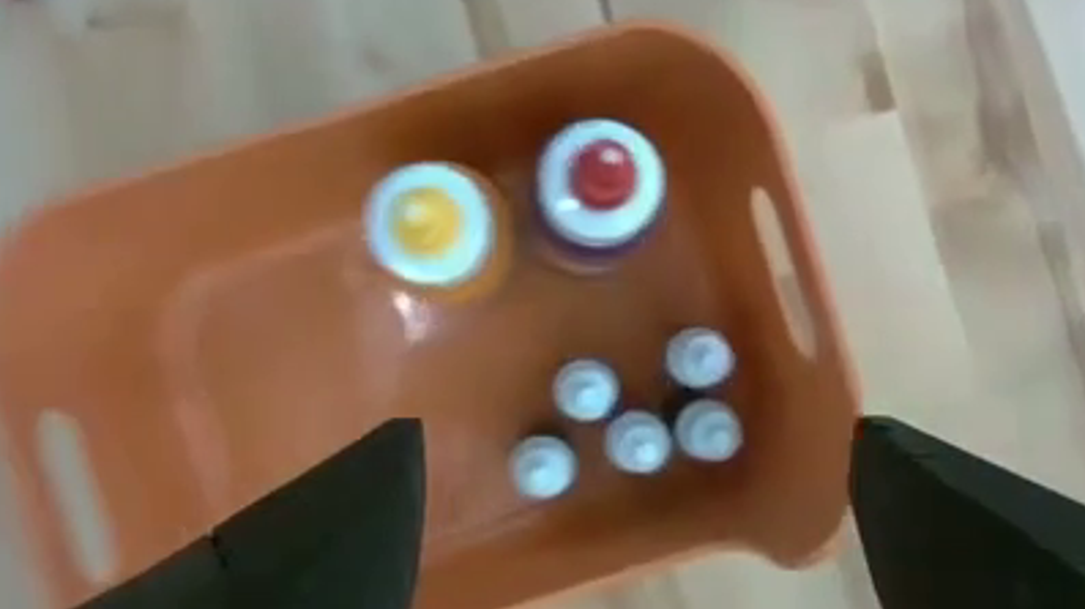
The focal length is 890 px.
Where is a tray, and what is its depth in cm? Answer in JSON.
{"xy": [198, 348], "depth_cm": 29.0}
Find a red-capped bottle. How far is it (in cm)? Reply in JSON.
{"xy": [597, 176], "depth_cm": 19.4}
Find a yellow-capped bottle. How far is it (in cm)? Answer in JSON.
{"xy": [427, 219], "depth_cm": 19.2}
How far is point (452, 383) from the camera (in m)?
0.294
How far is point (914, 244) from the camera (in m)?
0.302
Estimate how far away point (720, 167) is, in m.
0.255
